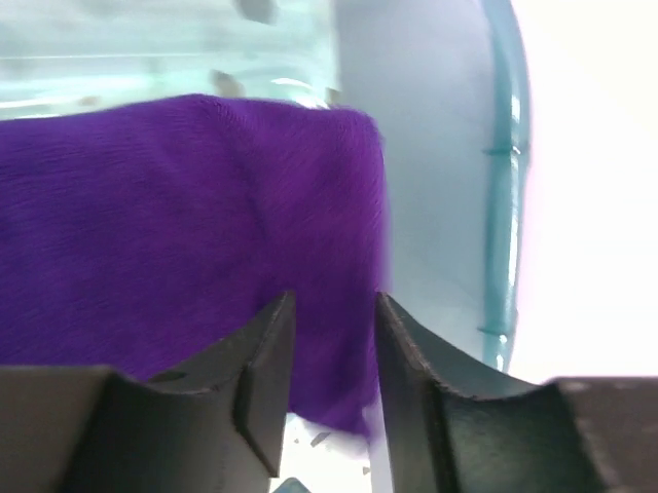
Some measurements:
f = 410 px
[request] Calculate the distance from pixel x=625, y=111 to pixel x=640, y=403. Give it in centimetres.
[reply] ~18.3 centimeters
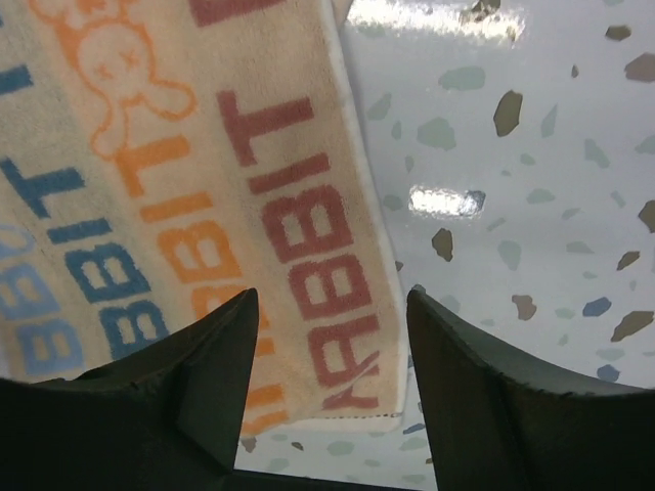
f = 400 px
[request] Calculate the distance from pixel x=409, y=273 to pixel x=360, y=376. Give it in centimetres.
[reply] ~7.9 centimeters
